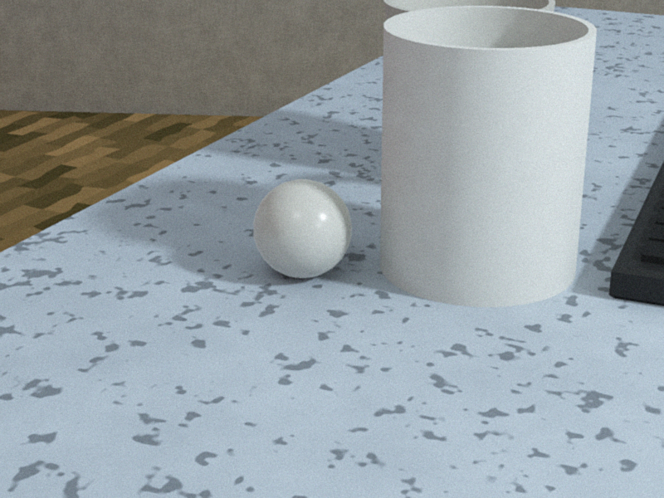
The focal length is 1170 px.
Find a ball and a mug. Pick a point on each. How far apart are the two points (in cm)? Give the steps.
Ball: at (302, 228), depth ≈ 45.1 cm
Mug: at (484, 152), depth ≈ 42.5 cm
Offset across the image ≈ 7.2 cm
Depth offset = 45.1 - 42.5 = 2.6 cm
Total distance = sqrt(offset across the image^2 + depth offset^2) = sqrt(7.2^2 + 2.6^2) = 7.7 cm
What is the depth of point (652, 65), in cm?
80.5
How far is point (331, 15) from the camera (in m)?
3.410
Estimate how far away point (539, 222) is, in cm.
44.0
